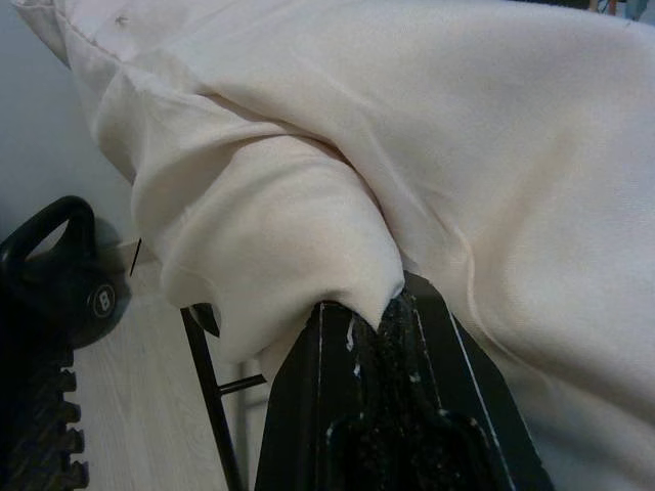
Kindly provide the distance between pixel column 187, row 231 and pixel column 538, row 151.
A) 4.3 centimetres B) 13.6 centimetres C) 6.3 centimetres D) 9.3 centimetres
D)
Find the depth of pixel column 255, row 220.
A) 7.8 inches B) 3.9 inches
B)
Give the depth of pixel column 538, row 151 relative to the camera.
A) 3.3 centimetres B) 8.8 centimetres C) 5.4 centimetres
B)
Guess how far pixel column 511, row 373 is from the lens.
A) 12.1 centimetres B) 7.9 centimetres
B)
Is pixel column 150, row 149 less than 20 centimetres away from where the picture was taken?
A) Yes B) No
A)
